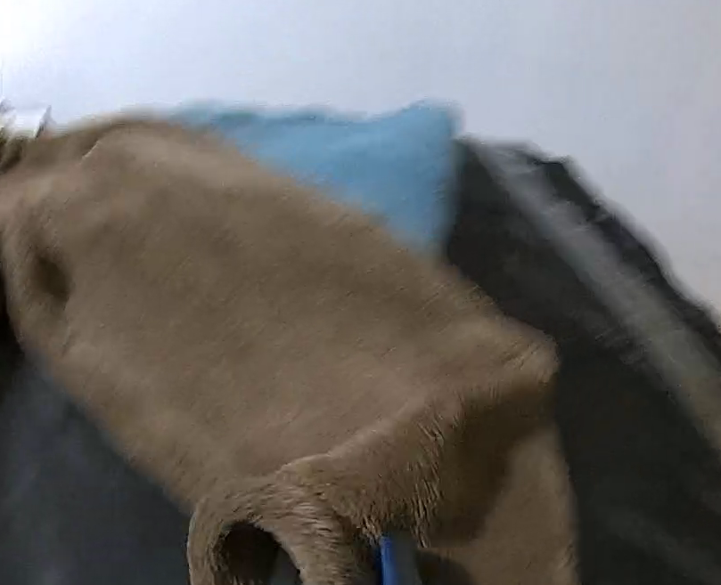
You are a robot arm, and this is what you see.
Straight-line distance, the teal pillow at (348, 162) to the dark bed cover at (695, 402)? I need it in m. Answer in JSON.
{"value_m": 0.223}
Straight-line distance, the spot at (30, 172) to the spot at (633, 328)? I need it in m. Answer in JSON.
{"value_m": 0.465}
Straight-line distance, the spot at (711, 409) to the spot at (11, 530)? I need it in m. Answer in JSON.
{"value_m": 0.307}
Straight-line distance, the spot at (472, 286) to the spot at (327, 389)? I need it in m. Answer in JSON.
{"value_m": 0.140}
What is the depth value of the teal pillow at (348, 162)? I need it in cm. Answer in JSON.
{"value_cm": 30.3}
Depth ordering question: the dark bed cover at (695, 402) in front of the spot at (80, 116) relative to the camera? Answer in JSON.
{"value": true}
